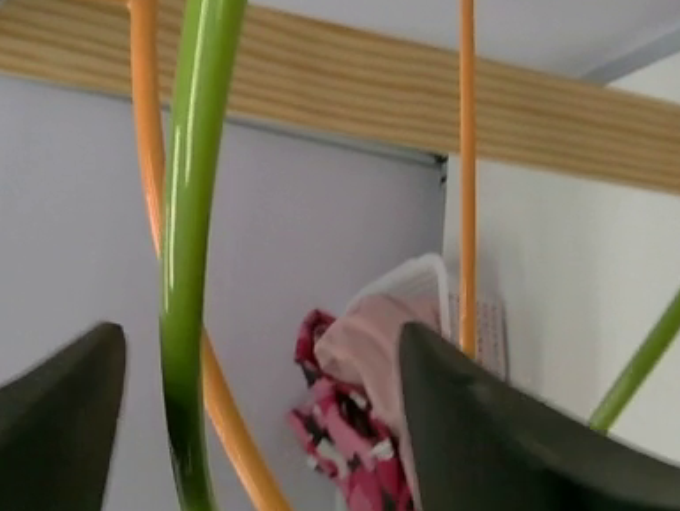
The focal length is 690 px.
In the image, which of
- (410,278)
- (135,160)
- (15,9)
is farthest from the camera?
(135,160)

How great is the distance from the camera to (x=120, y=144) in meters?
0.878

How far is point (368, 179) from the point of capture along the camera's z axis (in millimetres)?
1025

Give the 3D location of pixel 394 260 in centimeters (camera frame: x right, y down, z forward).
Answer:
(7.8, 0.7, 103.0)

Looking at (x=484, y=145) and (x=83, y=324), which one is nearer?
(x=484, y=145)

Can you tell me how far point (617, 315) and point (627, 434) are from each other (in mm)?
107

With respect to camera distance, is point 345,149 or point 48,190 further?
point 345,149

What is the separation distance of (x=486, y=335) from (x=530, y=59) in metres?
0.301

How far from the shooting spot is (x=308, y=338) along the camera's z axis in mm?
766

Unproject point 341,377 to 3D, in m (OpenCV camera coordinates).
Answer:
(0.001, 0.121, 0.697)

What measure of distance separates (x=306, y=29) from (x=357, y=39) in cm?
2.4

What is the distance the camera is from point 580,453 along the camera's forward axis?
0.083 metres

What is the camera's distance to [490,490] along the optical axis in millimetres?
92

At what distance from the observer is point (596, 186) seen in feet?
2.350

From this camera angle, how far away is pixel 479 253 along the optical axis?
88.4 centimetres

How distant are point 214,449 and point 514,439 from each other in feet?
2.803

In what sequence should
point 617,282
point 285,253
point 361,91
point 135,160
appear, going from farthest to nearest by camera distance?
point 285,253, point 135,160, point 617,282, point 361,91

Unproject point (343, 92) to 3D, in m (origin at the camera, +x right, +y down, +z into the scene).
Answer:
(0.001, -0.072, 0.308)

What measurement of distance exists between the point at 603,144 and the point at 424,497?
281 mm

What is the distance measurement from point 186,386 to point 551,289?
68.2cm

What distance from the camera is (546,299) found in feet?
2.487

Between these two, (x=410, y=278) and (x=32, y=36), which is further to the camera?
(x=410, y=278)

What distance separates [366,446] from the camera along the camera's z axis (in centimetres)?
68.7
